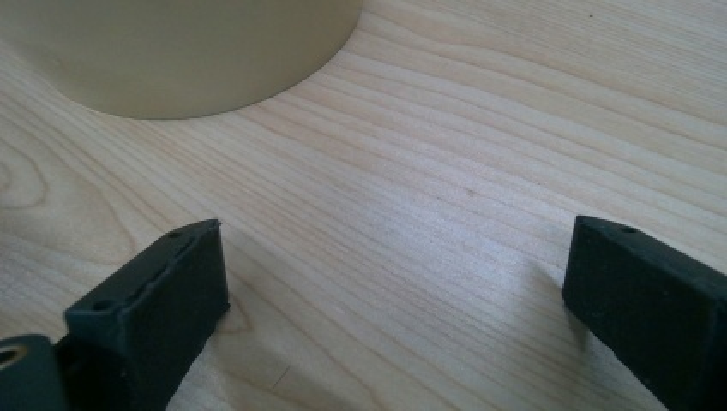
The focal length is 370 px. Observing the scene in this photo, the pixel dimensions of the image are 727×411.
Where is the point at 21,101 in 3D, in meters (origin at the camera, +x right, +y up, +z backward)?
(-0.119, 0.036, -0.129)

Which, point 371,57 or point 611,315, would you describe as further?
point 371,57

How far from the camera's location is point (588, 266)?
0.253 feet

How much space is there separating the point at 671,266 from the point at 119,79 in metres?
0.138

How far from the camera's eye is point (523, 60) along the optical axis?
13.7 centimetres

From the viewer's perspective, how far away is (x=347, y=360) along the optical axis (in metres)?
0.090

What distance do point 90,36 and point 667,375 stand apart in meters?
0.143

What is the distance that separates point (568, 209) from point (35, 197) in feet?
0.521

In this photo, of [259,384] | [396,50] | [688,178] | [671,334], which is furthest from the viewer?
[396,50]

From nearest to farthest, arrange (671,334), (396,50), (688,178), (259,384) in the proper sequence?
1. (671,334)
2. (259,384)
3. (688,178)
4. (396,50)

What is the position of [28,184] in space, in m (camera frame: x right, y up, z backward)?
(-0.103, 0.006, -0.113)

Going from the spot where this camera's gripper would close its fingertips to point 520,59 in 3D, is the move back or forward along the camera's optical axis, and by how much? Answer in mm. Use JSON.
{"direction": "forward", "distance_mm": 25}

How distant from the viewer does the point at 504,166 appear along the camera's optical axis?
0.380 ft

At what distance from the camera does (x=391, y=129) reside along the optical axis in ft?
0.402

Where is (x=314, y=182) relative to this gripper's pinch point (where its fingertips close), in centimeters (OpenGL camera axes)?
(-2.3, 1.3, -0.1)

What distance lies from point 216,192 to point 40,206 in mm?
52

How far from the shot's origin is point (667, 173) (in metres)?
0.114

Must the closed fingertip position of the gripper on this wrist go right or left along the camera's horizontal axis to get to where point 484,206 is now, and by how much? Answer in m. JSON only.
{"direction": "right", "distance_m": 0.027}

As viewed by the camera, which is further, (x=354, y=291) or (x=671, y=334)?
(x=354, y=291)

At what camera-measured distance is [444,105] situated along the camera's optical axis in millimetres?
127

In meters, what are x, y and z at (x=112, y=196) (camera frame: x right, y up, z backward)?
(-0.075, 0.003, -0.111)

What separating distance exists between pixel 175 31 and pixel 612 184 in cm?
13.2

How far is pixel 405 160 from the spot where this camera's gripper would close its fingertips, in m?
0.022

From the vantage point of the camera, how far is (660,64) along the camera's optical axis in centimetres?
13.6

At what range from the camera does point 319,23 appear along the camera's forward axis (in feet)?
0.397

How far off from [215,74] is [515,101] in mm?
98

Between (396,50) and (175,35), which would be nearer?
(175,35)
